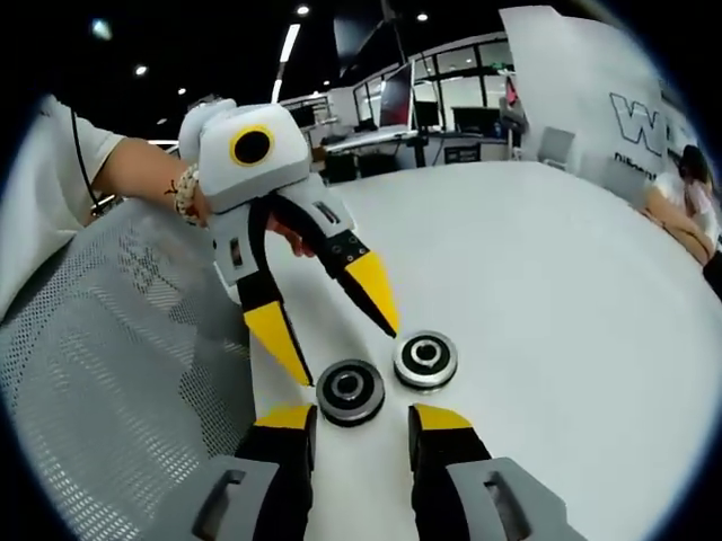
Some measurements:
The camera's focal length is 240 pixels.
Input: the spot at pixel (423, 228) further from lens than the spot at pixel (386, 272)
(yes/no)
Output: yes
Input: Depth to the spot at pixel (378, 292), please. Report lengths in cm.
Output: 13.3 cm
Input: Along the viewing direction, how far away is the spot at pixel (396, 260)? Report lengths in cm.
Output: 26.7 cm
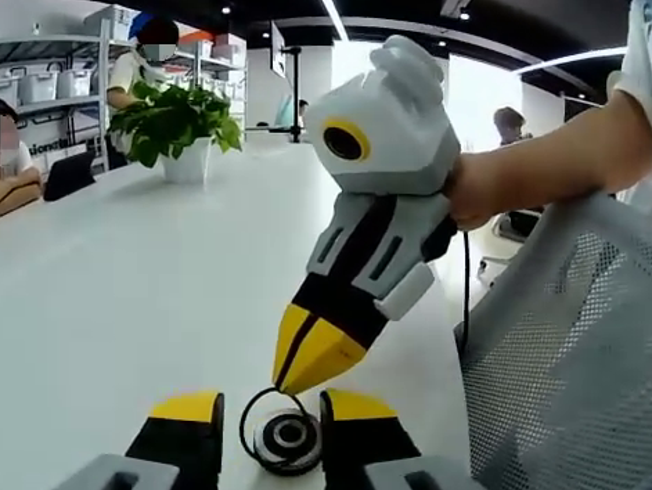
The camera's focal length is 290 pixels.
Input: the spot at pixel (337, 32) further from lens than the wheel @ (287, 436)
(yes/no)
Output: yes
Input: Depth to the spot at pixel (89, 255), please. Report lengths in cm.
Output: 33.2 cm
Input: Along the viewing direction, how far away is the spot at pixel (381, 323)? Report lengths in cm.
Output: 14.8 cm
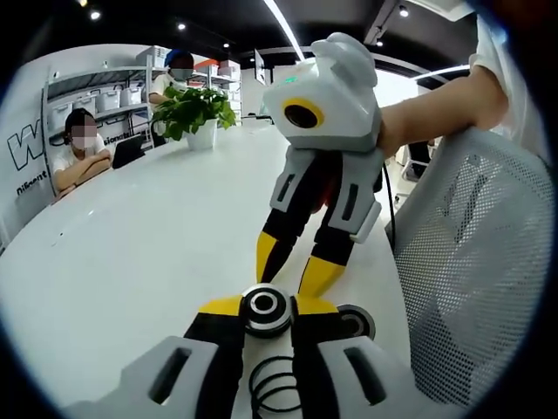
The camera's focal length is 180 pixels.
Input: the potted plant @ (193, 108) further from lens than the wheel @ (266, 312)
(yes/no)
Output: yes
Input: Depth to the spot at pixel (386, 77), please. Report lengths in cm.
Output: 366.5 cm
Input: Along the viewing direction, how far away is the spot at pixel (234, 106)? Report lengths in cm.
Output: 401.5 cm
